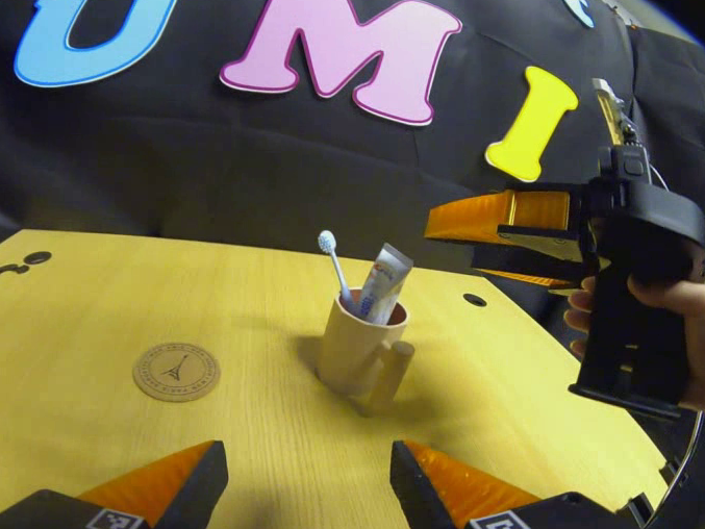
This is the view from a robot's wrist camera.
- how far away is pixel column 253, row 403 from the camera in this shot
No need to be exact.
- 0.27 metres
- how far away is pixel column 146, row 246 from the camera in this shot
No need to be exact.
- 0.51 metres
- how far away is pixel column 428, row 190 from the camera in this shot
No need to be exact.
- 0.62 metres
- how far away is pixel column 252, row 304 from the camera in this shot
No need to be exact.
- 0.43 metres
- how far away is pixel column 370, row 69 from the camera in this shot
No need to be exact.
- 0.46 metres
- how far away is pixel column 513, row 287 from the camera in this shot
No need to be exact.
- 0.83 metres
